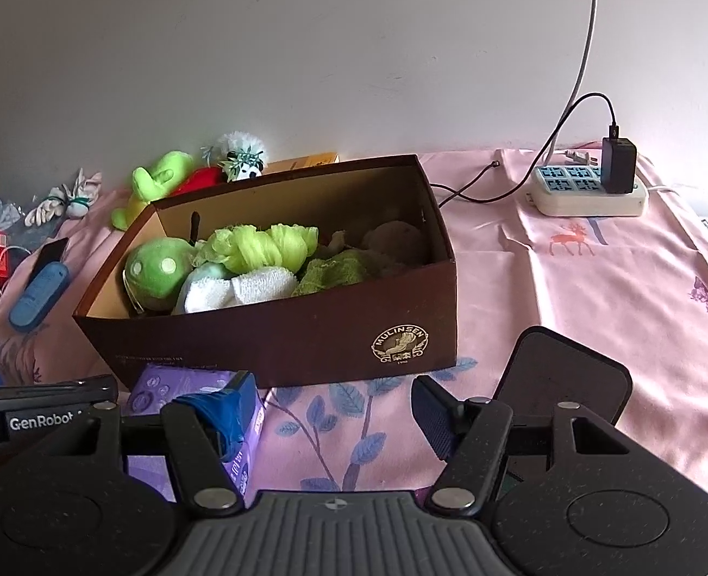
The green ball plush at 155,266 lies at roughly 35.9 centimetres from the camera.
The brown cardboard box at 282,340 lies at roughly 29.5 centimetres from the camera.
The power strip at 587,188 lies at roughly 46.2 centimetres from the camera.
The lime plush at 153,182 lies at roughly 62.7 centimetres from the camera.
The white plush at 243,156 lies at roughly 66.2 centimetres from the camera.
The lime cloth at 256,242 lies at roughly 36.9 centimetres from the camera.
